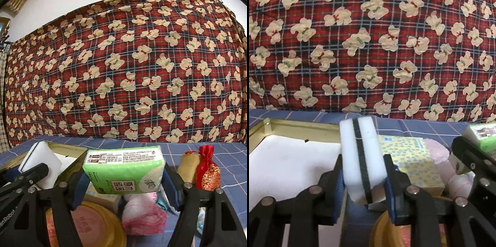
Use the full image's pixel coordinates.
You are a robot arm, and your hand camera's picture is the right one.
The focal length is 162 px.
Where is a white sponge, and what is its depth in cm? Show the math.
Location: (362, 162)
Opposite edges: (342, 163), (382, 157)
Apparent span = sqrt((382 - 342)^2 + (163 - 157)^2) = 40 px
Real span: about 2.6 cm
Depth = focal length * real span / apparent span = 162 * 2.6 / 40 = 10.5 cm
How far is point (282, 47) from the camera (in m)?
0.393
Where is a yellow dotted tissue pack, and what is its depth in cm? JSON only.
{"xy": [408, 162], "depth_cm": 20.5}
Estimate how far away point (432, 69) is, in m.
0.465
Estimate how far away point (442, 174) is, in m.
0.198
